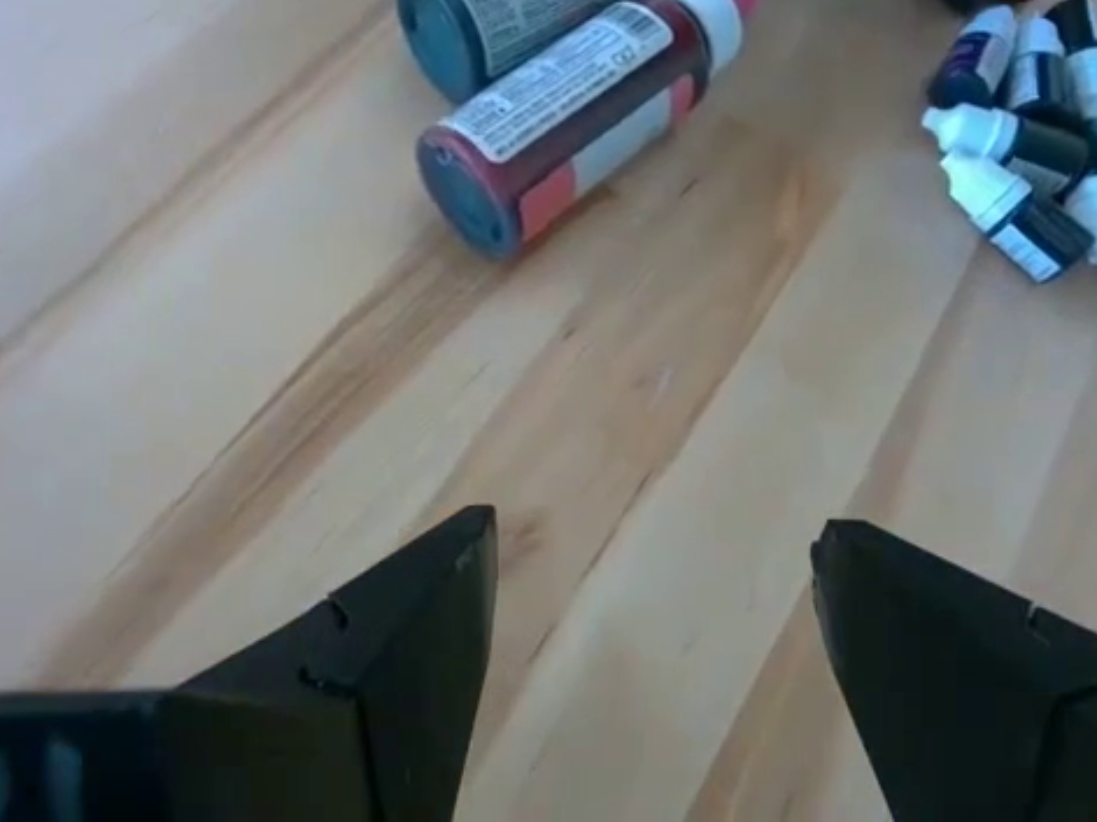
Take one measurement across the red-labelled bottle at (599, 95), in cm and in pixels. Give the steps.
True size ≈ 3.3 cm
Edge pixels: (556, 43), (642, 147)
Size in pixels = sqrt((642 - 556)^2 + (147 - 43)^2) = 135 px
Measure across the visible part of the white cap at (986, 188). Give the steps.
True size ≈ 2.6 cm
Edge pixels: (952, 154), (1011, 214)
Size in pixels = sqrt((1011 - 952)^2 + (214 - 154)^2) = 84 px
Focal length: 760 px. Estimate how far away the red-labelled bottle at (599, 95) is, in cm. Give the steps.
Distance = focal length * true size / size in pixels = 760 * 3.3 / 135 = 18.6 cm
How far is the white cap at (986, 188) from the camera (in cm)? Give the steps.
Distance = focal length * true size / size in pixels = 760 * 2.6 / 84 = 23.5 cm
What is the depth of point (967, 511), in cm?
19.8
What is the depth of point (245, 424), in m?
0.17
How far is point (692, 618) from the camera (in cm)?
17.7
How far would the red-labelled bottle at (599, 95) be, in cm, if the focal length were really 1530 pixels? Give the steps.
Distance = focal length * true size / size in pixels = 1530 * 3.3 / 135 = 37.4 cm
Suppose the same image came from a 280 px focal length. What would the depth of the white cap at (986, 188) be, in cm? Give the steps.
Distance = focal length * true size / size in pixels = 280 * 2.6 / 84 = 8.7 cm
